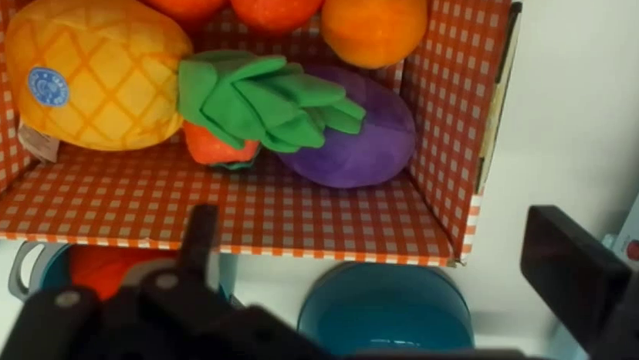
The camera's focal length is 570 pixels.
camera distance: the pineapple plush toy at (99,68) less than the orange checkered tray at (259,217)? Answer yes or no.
yes
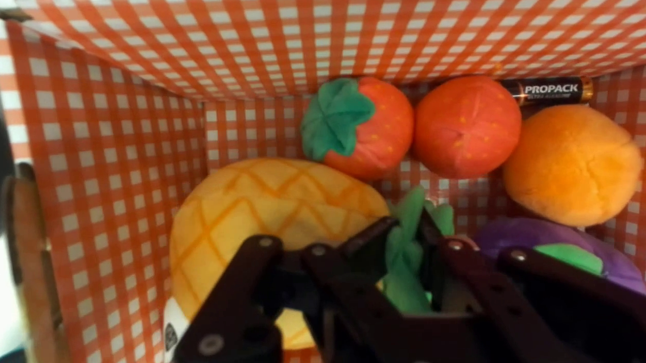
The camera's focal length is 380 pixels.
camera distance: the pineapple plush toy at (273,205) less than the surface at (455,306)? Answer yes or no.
no
